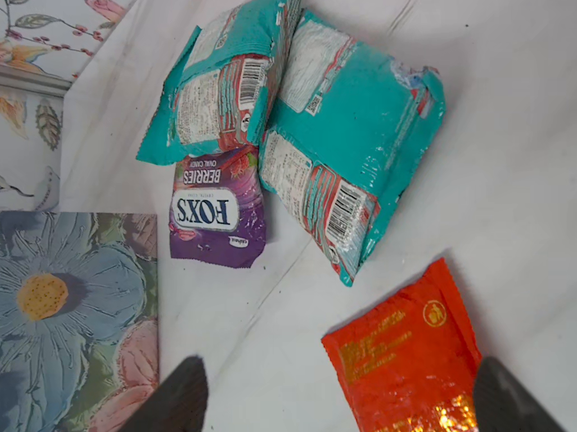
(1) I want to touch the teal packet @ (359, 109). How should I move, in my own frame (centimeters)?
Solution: right 1.5 / up 1.8 / forward 13.8
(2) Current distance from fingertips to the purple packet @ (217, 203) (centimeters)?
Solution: 24.0
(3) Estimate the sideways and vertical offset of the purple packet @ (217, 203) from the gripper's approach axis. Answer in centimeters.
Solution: left 9.6 / down 8.2
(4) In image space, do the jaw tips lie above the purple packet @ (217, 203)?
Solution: no
